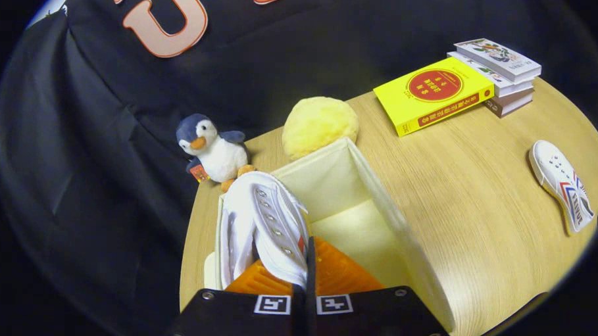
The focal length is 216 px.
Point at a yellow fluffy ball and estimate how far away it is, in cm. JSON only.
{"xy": [318, 125], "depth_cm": 39.9}
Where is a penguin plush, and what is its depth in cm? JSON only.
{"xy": [213, 152], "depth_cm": 49.2}
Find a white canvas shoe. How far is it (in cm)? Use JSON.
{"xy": [265, 221], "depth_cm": 12.7}
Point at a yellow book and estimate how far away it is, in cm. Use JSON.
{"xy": [434, 94], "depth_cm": 39.3}
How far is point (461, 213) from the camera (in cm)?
25.6
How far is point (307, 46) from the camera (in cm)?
56.7
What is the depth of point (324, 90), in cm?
67.4
